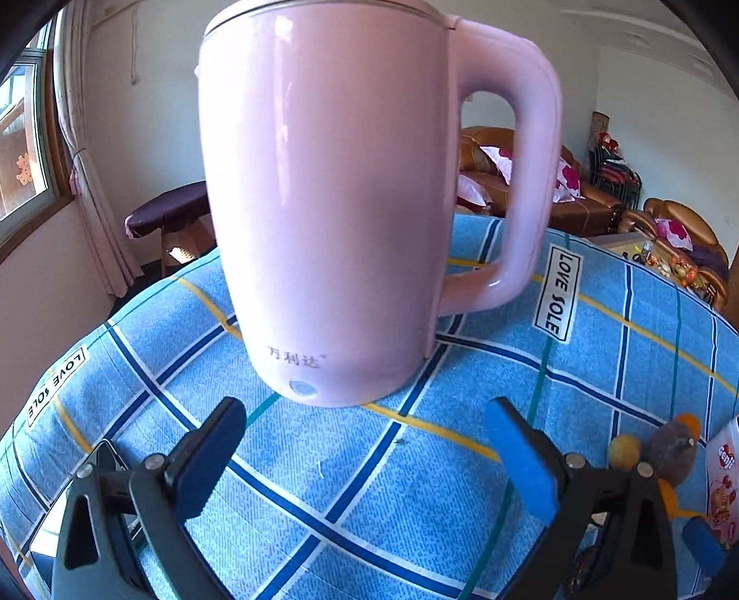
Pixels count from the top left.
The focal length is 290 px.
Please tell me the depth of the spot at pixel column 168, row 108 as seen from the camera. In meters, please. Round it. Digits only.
1.35
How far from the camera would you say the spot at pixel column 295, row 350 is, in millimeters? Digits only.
140
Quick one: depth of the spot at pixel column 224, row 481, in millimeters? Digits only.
121
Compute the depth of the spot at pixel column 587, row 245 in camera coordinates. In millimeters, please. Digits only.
230
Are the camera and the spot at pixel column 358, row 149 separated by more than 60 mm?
yep
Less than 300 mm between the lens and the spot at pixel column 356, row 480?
yep
